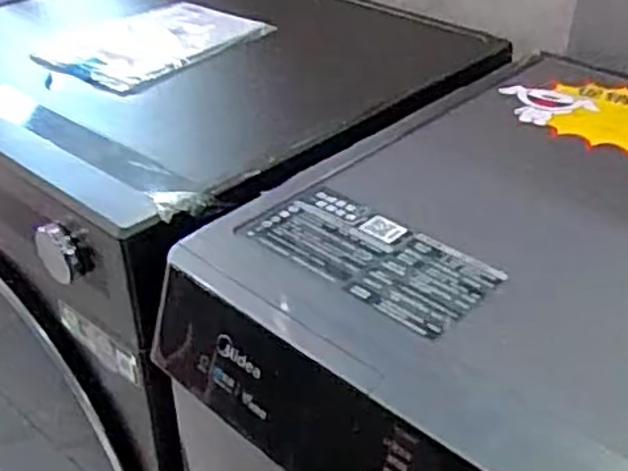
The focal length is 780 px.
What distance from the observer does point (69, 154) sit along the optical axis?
70.1cm

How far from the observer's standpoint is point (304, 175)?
67.7 cm

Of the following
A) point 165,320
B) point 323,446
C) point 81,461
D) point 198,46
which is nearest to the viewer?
point 323,446

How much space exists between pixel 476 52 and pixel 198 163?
16.99 inches

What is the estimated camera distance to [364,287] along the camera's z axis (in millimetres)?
552

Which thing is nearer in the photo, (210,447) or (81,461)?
(210,447)

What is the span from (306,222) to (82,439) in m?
0.344

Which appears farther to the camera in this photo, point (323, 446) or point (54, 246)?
point (54, 246)

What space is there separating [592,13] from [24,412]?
30.46 inches

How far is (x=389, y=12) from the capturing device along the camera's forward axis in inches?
42.54

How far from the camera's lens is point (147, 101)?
796 mm

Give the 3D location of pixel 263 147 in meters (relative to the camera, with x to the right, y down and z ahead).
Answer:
(-0.046, -0.081, 0.720)

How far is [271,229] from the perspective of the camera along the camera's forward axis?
24.24 inches

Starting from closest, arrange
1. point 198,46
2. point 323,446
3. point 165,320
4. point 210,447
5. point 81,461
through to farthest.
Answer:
point 323,446 → point 165,320 → point 210,447 → point 81,461 → point 198,46

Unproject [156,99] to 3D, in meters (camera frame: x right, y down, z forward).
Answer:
(-0.159, -0.137, 0.797)

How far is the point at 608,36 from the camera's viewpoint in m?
0.900

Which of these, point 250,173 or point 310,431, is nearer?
point 310,431

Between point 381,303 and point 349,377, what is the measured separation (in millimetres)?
79

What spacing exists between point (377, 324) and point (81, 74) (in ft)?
1.650

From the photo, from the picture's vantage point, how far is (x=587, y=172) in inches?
27.52

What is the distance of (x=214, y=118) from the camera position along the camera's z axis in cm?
76.3

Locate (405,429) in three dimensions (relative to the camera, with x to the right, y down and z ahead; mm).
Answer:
(53, 112, 451)

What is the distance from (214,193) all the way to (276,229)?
0.237ft
